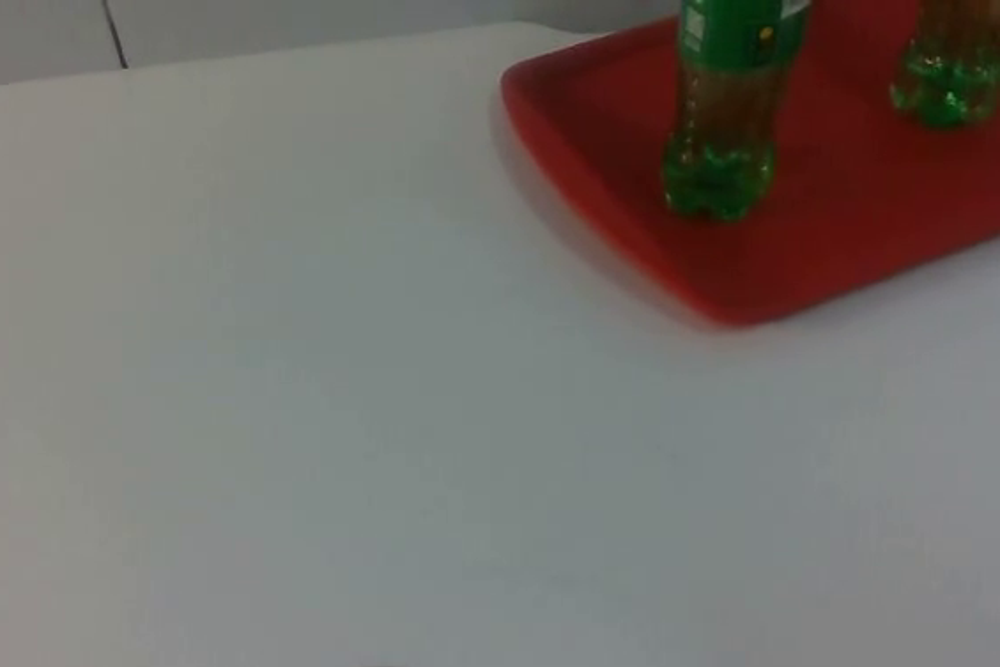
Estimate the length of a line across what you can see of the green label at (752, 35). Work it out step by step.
Actual span ≈ 5.8 cm
Endpoints: (678, 35), (802, 35)
Apparent span = 802 − 678 = 124 px
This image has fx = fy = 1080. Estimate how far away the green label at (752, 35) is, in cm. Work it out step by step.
Distance from the camera = focal length × actual span ÷ apparent span = 1080 × 5.8 ÷ 124 = 50.5 cm
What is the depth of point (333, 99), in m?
0.704
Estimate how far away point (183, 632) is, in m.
0.457
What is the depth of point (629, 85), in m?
0.691
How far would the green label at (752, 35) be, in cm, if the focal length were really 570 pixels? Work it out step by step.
Distance from the camera = focal length × actual span ÷ apparent span = 570 × 5.8 ÷ 124 = 26.7 cm
